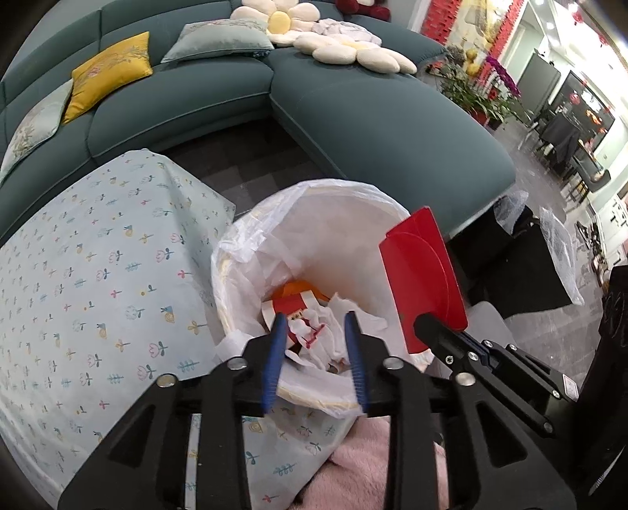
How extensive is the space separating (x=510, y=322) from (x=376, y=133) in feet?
2.94

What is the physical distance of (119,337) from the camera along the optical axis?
18.6 cm

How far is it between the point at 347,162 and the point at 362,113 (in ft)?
0.47

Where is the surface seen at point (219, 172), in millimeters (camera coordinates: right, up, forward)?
(-389, 339, 897)

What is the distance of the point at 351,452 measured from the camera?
0.619 feet

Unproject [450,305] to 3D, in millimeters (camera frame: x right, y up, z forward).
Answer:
(91, -34, 142)

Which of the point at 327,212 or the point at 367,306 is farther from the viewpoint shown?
the point at 367,306

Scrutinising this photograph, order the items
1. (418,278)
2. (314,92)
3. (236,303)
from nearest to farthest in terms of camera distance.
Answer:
(418,278) < (236,303) < (314,92)

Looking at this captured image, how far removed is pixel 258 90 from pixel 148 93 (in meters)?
0.39

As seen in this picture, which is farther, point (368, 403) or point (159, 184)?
point (159, 184)

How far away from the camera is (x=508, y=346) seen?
0.12 meters

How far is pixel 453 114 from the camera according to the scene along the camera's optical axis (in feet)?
2.12

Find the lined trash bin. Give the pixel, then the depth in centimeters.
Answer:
(251, 251), 24.3 centimeters

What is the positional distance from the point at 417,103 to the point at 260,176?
64.8 centimetres

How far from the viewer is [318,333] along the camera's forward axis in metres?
0.35

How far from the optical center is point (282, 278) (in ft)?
1.32

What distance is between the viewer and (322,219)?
0.33 metres

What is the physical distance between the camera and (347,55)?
633 millimetres
